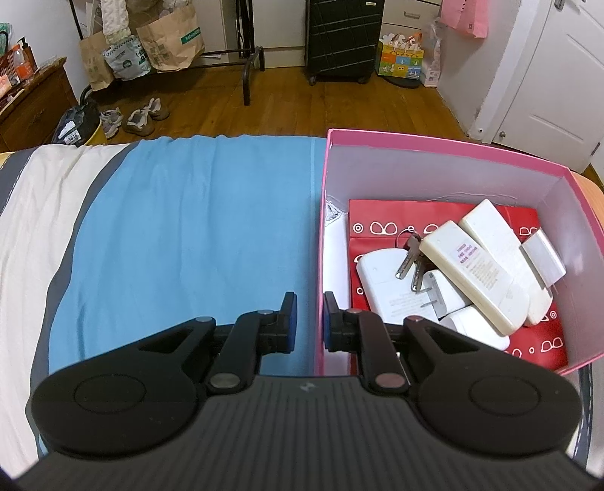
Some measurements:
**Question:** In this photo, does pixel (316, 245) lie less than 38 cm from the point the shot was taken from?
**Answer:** Yes

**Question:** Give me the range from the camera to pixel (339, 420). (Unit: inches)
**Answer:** 1.9

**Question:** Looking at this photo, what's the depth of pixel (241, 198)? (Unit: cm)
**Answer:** 32.0

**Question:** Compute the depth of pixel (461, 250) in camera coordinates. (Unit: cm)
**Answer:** 21.8

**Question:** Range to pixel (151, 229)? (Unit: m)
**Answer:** 0.294

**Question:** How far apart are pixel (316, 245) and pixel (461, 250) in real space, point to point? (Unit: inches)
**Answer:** 5.5

